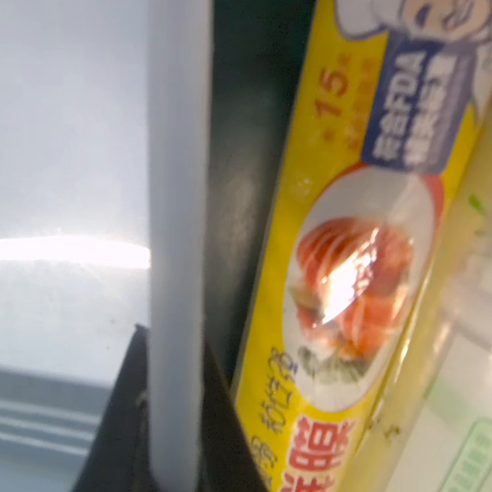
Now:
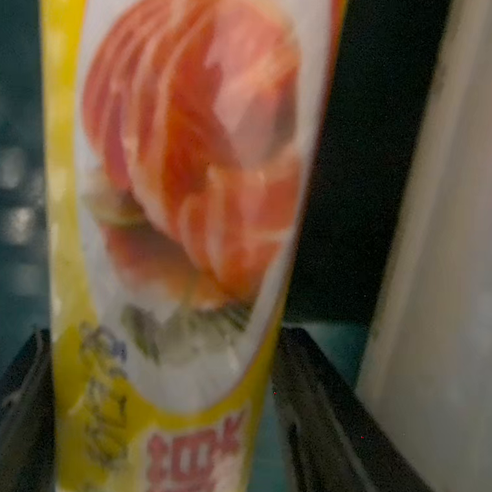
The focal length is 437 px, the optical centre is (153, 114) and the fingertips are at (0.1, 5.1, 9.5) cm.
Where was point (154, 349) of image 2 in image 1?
[313, 372]
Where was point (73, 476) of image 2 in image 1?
[247, 428]
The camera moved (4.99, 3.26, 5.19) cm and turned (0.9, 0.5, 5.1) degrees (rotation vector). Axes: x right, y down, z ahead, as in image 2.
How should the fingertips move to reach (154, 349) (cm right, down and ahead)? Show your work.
Match in image 1: (313, 372)
Lens distortion: small
Without the rotation = (313, 372) rotated by (-0.9, -0.5, -5.1) degrees = (333, 365)
Shift in x = 333 - 154 = 179 px
Pixels from centre = 333 - 153 = 180 px
Depth = (focal length * move right - pixels from centre * move ahead) / shift = (437 * 4.99 - 180 * 5.19) / 179 = (2180.63 - 934.2) / 179 = 1246.43 / 179 = 7.0 cm
Right of the camera: about 0.0 cm
Down from the camera: about 3.5 cm
From the fingertips = (right, down, depth) - fingertips = (0.0, 3.5, 7.0) - (0.1, 5.1, 9.5) = (-0.1, -1.6, -2.5) cm
Would the fingertips close on that exact spot? no
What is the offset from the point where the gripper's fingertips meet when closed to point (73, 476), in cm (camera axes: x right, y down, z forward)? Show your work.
Match in image 1: (247, 428)
Lens distortion: small
Without the rotation = (247, 428) rotated by (-0.9, -0.5, -5.1) degrees = (272, 428)
Shift in x = 272 - 73 = 199 px
Pixels from centre = 272 - 153 = 119 px
Depth = (focal length * move right - pixels from centre * move ahead) / shift = (437 * 4.99 - 119 * 5.19) / 199 = (2180.63 - 617.61) / 199 = 1563.02 / 199 = 7.9 cm
Right of the camera: about -1.5 cm
Down from the camera: about 6.1 cm
From the fingertips = (right, down, depth) - fingertips = (-1.5, 6.1, 7.9) - (0.1, 5.1, 9.5) = (-1.6, 1.0, -1.6) cm
Would the fingertips close on that exact spot? yes
